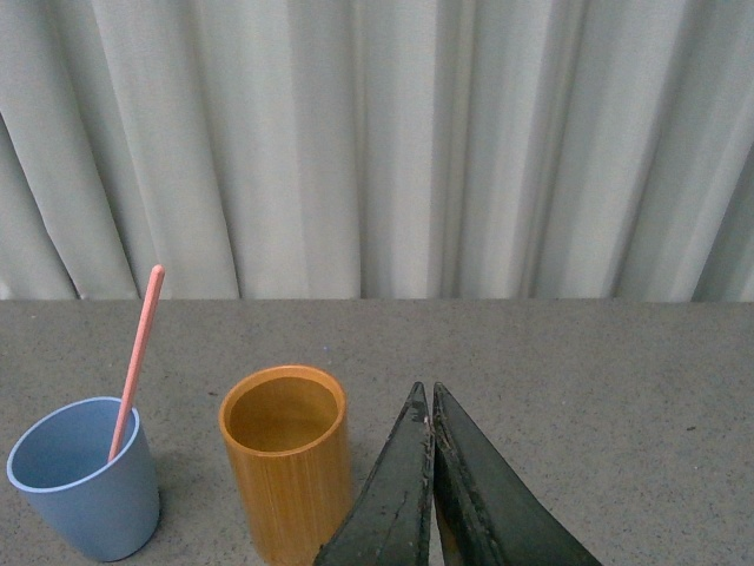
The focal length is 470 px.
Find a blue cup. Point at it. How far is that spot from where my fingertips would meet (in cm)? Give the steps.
Where the fingertips would meet: at (414, 394), depth: about 10.0 cm
Blue cup: at (100, 504), depth: about 30.4 cm
Ahead = object depth - fingertip depth = 30.4 - 10.0 = 20.4 cm
Right of the fingertips: about -18.9 cm
Down from the fingertips: about 11.8 cm
Straight-line distance = sqrt(ahead^2 + right^2 + down^2) = sqrt(20.4^2 + (-18.9)^2 + 11.8^2) = 30.2 cm
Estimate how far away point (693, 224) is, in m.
0.602
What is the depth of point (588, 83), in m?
0.548
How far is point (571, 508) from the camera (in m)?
0.379
